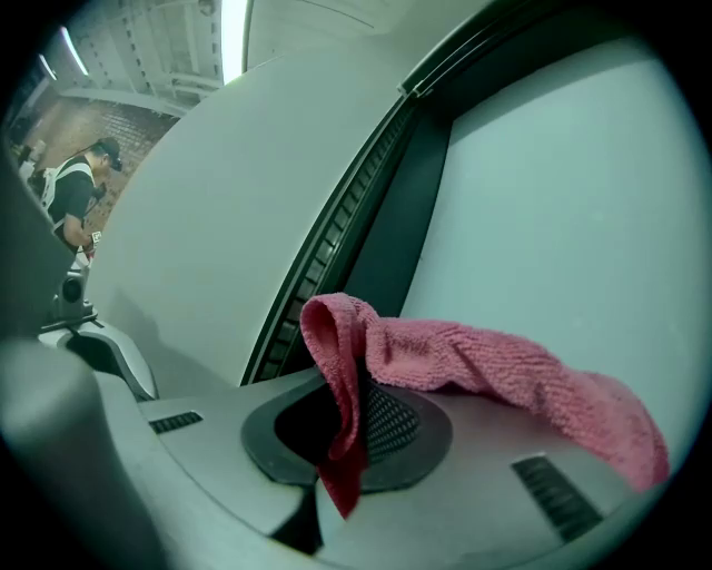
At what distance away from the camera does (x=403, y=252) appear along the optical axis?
144mm

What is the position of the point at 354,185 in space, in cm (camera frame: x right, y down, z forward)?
(0.0, -7.9, 12.5)

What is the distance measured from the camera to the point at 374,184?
0.136 meters

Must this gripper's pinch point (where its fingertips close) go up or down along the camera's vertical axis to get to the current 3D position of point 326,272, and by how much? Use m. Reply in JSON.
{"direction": "up", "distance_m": 0.060}

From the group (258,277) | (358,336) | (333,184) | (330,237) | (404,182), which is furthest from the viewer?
(333,184)

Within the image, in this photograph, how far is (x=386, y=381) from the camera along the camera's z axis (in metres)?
0.081

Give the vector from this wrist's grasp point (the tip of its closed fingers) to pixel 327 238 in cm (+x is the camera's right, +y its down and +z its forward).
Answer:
(-1.2, -8.5, 1.1)

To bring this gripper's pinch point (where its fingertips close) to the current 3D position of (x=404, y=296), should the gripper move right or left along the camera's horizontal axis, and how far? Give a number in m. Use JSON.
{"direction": "right", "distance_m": 0.051}

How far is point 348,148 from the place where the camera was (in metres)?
0.224

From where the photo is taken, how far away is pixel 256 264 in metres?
0.176

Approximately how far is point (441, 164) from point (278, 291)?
0.849 ft

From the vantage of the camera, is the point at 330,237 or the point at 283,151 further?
the point at 283,151

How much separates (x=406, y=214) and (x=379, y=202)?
3.0 cm

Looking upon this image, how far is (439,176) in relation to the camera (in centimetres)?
17.4

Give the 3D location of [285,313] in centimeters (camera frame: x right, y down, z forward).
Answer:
(-4.1, 1.8, 9.6)

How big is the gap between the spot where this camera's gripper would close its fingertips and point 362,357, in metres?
0.024

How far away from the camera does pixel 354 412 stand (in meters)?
0.088

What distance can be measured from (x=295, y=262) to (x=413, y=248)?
0.130 metres

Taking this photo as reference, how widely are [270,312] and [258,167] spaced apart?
0.608ft

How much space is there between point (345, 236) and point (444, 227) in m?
0.092

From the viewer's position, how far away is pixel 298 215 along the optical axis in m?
0.195

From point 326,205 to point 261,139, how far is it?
140mm

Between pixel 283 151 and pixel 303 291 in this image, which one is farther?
pixel 283 151

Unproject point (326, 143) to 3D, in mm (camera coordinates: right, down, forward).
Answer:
(-42, -213, 211)

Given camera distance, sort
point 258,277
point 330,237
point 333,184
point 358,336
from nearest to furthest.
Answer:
point 358,336
point 330,237
point 258,277
point 333,184

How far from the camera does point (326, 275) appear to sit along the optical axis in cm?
11.3

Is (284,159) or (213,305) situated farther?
(284,159)
